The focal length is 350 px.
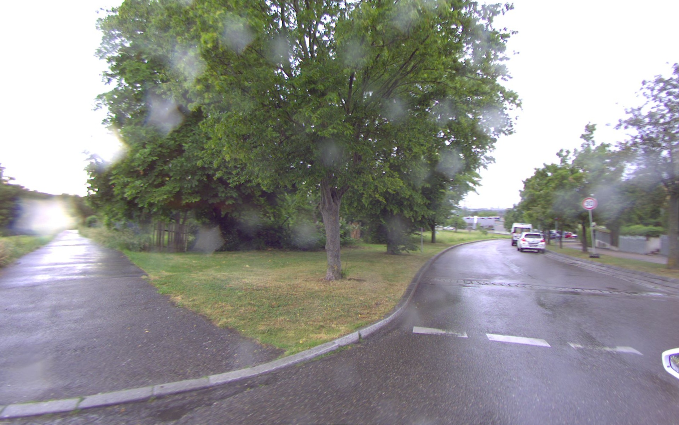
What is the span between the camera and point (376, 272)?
8988 millimetres

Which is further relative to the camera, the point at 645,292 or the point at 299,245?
the point at 299,245

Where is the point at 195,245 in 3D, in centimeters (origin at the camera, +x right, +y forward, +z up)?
(-594, 1411, -119)

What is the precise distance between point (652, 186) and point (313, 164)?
12.1m

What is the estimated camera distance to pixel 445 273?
984 centimetres

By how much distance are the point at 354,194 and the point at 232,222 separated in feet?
21.8

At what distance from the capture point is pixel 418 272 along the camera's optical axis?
9.54 m

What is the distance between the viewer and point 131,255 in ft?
31.6

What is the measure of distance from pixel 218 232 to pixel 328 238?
8.64 metres

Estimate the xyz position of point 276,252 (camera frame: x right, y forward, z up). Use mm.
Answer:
(-2441, 12864, -1324)

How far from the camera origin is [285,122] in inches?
245

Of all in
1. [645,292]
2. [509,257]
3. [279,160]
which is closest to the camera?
[279,160]

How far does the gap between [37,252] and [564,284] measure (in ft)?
46.4

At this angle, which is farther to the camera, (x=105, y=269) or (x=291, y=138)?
(x=105, y=269)

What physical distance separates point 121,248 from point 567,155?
78.1ft

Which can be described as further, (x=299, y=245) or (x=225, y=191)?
(x=299, y=245)

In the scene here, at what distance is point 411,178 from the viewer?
12.4m

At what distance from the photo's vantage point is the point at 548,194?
20020 millimetres

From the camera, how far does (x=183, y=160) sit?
40.0 feet

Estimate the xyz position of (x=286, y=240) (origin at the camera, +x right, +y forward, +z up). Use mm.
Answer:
(-2756, 17277, -1208)

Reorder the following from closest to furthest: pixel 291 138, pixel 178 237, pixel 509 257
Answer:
pixel 291 138 < pixel 178 237 < pixel 509 257

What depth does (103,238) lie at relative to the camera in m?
15.7

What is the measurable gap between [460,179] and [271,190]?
55.7 feet
